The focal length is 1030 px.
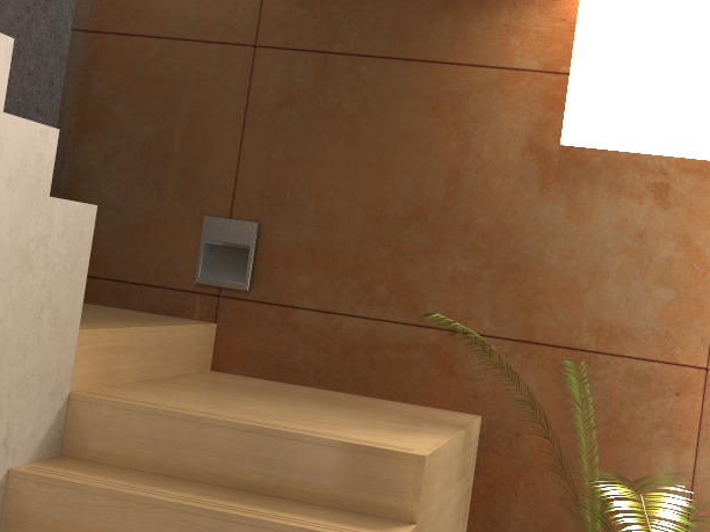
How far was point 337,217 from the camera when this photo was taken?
385cm

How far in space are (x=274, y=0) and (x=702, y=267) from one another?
74.0 inches

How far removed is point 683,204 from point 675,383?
24.3 inches

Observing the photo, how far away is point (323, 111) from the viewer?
388 centimetres

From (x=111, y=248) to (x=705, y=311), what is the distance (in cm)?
225

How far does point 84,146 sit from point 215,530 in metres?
2.05

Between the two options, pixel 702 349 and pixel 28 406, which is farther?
pixel 702 349

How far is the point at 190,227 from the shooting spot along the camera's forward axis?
4003 millimetres

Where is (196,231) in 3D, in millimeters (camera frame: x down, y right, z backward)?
(-135, -609, -3995)

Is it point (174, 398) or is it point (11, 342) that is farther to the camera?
point (174, 398)

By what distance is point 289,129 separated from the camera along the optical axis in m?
3.91

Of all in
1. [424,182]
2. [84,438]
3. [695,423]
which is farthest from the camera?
[424,182]

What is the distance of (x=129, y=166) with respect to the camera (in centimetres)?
408

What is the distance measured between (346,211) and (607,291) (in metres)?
1.00

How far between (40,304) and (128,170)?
138 centimetres

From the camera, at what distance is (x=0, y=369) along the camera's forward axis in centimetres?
266

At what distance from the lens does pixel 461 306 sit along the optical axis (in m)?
3.71

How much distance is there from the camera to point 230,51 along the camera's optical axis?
3988 mm

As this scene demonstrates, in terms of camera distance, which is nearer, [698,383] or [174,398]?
[174,398]

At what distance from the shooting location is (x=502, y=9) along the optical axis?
3711 mm

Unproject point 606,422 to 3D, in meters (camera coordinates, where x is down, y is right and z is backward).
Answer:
(0.54, 0.87, -3.56)

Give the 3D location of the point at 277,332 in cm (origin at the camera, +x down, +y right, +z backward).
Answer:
(25, -29, -389)

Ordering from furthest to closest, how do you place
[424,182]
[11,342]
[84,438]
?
[424,182] > [84,438] > [11,342]
